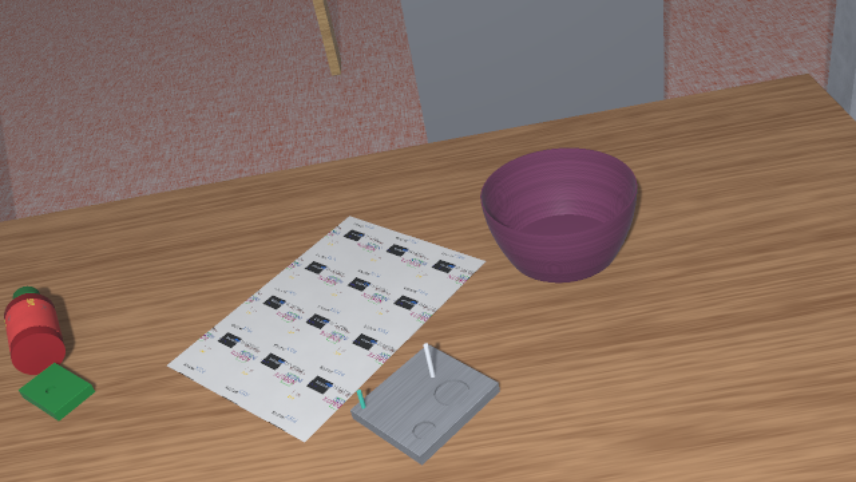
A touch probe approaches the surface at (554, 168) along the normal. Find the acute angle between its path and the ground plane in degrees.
10 deg
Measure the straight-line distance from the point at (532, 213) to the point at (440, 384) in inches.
11.0 inches
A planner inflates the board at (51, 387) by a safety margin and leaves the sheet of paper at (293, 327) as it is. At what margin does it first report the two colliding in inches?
3.0 inches
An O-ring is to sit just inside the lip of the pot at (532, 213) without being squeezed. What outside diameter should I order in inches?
6.4 inches
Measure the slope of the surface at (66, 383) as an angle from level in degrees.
0 deg
